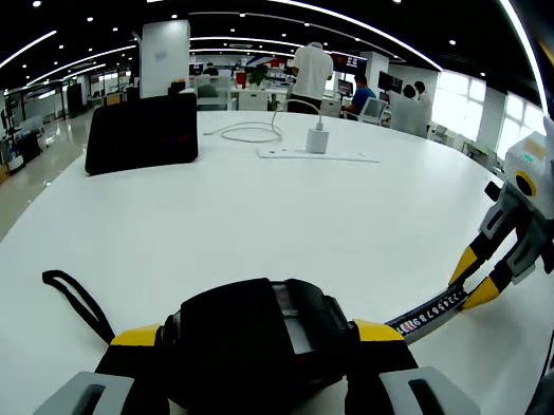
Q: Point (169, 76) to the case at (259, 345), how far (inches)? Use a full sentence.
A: In the real scene, point (169, 76) and the case at (259, 345) are separated by 224.8 in, point to point.
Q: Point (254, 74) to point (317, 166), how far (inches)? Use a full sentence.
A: In the real scene, point (254, 74) and point (317, 166) are separated by 145.3 in, point to point.
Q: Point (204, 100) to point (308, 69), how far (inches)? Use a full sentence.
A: In the real scene, point (204, 100) and point (308, 69) are separated by 56.9 in, point to point.
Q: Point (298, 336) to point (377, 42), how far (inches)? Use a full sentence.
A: In the real scene, point (298, 336) and point (377, 42) are separated by 268.5 in, point to point.
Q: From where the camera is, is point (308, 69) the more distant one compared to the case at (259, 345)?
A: yes
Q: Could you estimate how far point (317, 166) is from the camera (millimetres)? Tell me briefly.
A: The camera sees point (317, 166) at a depth of 415 mm.
